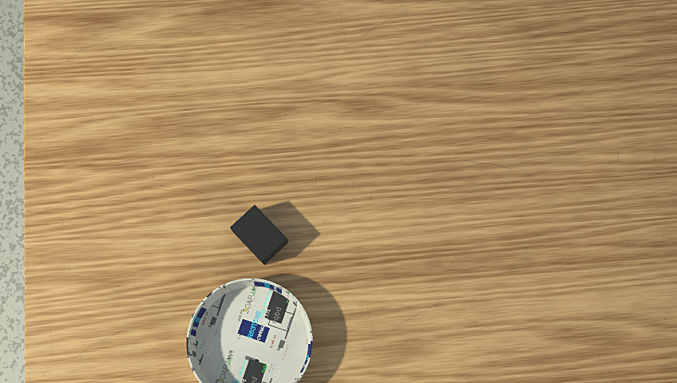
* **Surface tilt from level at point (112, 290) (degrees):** 0°
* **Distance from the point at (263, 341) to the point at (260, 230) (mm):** 100 mm
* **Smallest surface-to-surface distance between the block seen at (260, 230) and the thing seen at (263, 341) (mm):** 16 mm
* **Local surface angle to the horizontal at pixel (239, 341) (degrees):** 0°
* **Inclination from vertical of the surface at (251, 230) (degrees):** 90°
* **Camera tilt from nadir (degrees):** 13°
